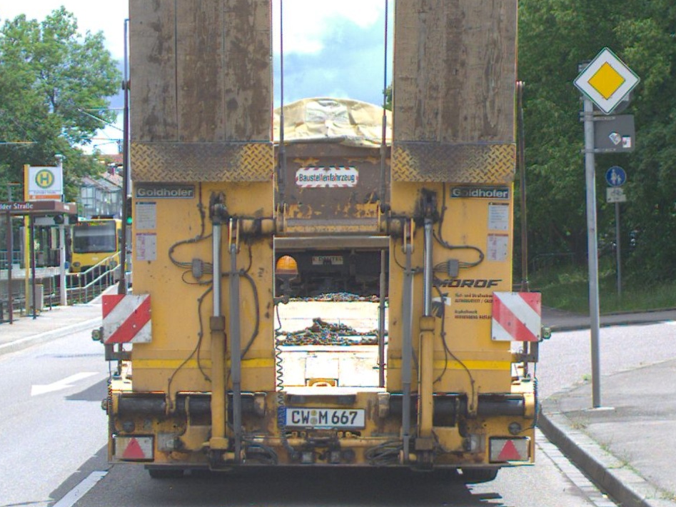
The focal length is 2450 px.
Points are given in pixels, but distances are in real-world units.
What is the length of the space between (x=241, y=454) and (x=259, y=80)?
6.88ft

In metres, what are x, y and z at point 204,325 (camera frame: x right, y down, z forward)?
(-0.76, 0.41, 13.94)

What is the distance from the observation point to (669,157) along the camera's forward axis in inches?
1864

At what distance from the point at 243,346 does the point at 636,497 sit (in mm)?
2750

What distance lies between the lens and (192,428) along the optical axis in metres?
14.1

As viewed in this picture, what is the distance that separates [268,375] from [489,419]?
1.29 meters

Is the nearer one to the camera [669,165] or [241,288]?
[241,288]

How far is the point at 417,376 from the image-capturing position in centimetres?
1395

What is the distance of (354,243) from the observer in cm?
2479

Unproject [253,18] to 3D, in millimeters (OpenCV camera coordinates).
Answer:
(-474, -1306, 13737)

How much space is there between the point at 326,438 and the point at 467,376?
88 centimetres

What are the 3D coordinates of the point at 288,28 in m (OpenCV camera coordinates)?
(-0.28, -1.26, 13.77)

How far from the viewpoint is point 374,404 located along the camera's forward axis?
46.2 ft

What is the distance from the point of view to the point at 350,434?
46.7 feet

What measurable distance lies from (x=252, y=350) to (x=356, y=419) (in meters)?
0.79

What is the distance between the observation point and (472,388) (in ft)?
45.8

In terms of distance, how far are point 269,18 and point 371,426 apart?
244 centimetres

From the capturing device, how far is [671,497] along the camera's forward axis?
14.0 meters

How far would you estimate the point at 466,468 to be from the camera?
46.2 feet
